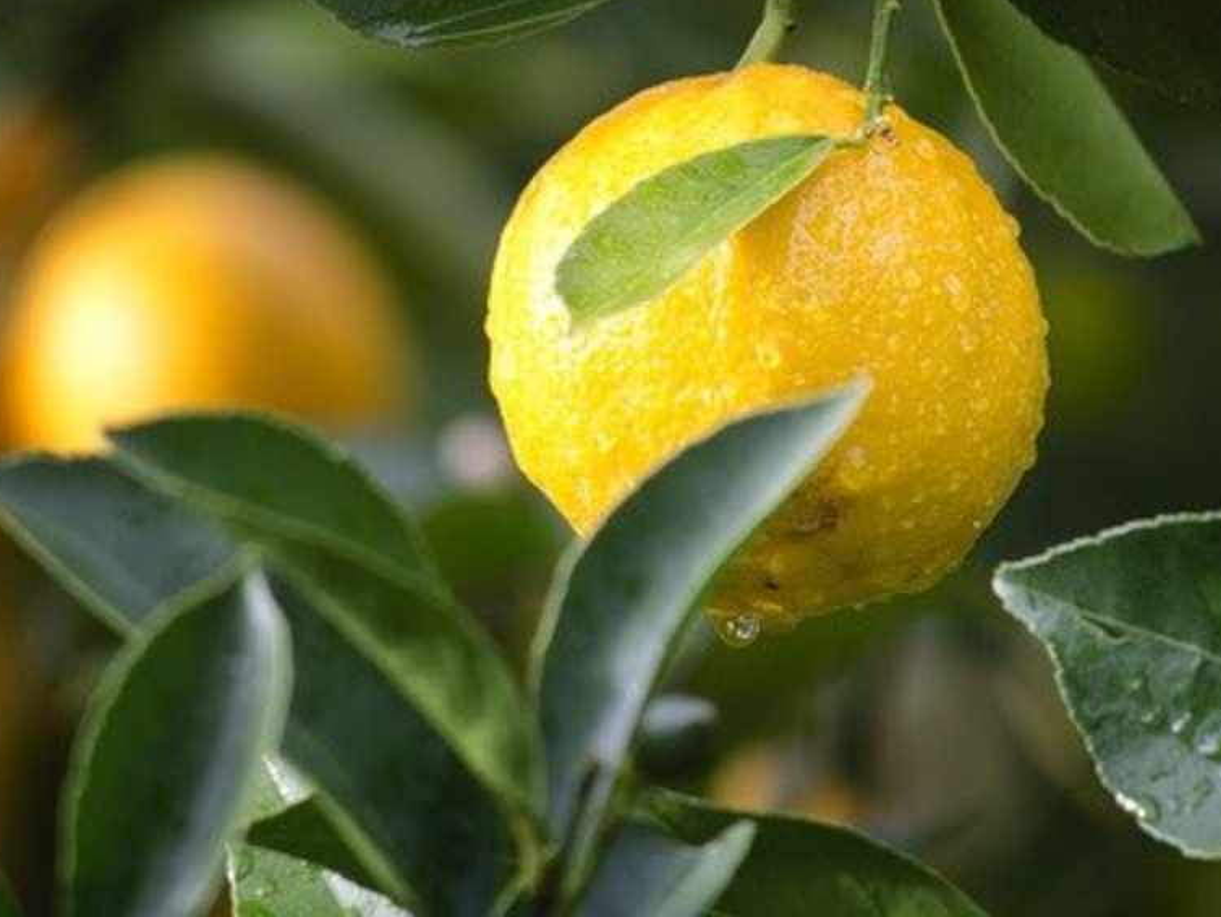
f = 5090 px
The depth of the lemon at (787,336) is 594 millimetres.
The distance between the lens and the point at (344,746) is 557 millimetres.
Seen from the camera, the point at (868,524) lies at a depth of 603 millimetres.
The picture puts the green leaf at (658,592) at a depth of 549 millimetres.
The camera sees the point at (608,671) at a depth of 552 millimetres.
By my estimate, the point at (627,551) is 553 millimetres from the camera.
